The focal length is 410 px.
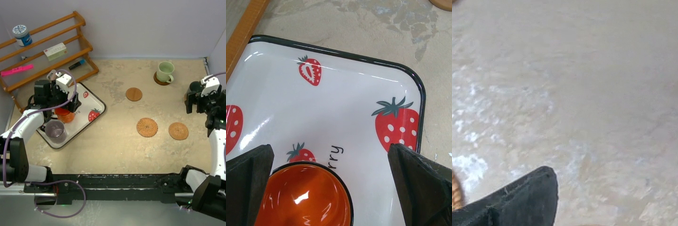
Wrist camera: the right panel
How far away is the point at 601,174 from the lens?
33.7cm

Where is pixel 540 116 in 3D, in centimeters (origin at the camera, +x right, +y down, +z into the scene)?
(-1.8, 0.3, 35.8)

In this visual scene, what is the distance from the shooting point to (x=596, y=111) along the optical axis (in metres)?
0.354

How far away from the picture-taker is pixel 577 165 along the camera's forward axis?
0.342 metres

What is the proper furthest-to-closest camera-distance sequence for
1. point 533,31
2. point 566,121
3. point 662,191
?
point 533,31 → point 566,121 → point 662,191

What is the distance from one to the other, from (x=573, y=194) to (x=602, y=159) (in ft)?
0.115

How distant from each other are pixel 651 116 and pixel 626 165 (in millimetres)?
48

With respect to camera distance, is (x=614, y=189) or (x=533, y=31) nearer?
(x=614, y=189)

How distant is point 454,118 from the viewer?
0.367 metres

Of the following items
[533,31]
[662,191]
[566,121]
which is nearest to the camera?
[662,191]

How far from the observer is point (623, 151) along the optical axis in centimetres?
34.1

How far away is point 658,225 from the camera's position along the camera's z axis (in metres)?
0.319

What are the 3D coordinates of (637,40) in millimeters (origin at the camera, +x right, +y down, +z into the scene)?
(64, -65, 368)

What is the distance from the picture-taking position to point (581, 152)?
1.132 ft

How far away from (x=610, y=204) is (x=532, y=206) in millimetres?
209

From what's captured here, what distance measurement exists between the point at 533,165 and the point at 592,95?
0.075 m

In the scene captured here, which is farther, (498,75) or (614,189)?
(498,75)

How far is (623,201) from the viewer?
0.329 m

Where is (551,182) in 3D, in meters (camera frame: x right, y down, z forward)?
(-0.004, 0.024, 0.149)

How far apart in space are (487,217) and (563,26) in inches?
11.58

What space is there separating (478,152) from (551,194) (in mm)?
218

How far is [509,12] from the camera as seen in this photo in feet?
1.280

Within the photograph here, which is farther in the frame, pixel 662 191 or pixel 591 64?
pixel 591 64
